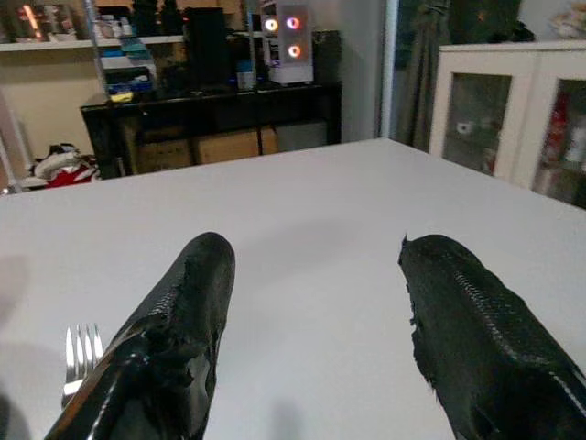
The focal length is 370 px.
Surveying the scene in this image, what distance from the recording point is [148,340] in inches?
2.41

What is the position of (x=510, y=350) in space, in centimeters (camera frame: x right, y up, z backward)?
(3.6, -2.2, -6.2)

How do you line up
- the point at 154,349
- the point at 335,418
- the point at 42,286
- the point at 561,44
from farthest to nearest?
the point at 561,44 → the point at 42,286 → the point at 335,418 → the point at 154,349

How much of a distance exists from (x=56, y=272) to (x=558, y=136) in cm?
95.7

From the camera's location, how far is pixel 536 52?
81.6 cm

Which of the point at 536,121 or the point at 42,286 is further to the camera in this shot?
the point at 536,121

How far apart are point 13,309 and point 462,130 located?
1.072m

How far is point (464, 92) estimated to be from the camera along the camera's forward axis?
1020 millimetres

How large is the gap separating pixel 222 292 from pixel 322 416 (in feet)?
0.504

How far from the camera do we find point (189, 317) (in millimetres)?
68

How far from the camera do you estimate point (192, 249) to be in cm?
8.6

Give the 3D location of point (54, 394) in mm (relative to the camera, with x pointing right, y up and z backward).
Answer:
(-147, -109, -228)

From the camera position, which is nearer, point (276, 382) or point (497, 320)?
point (497, 320)

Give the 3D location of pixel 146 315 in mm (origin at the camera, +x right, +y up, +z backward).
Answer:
(-25, -17, -63)

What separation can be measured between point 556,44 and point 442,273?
3.156 ft

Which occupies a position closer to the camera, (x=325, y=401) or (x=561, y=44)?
(x=325, y=401)

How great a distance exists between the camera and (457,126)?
3.484 ft

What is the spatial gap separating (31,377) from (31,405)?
0.025m

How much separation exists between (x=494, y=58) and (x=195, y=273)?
104.1cm

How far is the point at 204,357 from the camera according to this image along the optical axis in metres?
0.069

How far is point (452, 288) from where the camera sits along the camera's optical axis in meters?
0.074

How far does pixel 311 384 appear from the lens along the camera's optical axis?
225 millimetres

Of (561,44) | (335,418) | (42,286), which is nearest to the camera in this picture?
(335,418)
